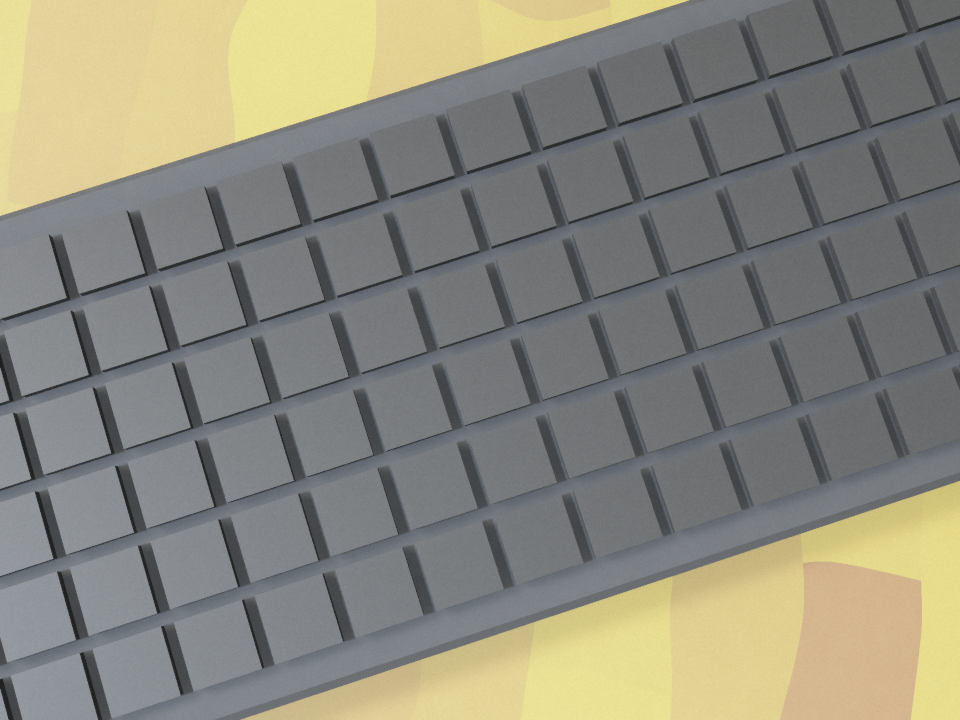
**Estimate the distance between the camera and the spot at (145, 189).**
12.1 inches

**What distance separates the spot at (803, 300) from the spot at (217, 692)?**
6.4 inches

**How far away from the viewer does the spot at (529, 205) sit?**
11.9 inches

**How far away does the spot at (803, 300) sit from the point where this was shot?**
11.8 inches

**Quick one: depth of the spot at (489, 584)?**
11.5 inches

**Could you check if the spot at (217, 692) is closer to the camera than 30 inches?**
yes

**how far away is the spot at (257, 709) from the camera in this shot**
11.5 inches

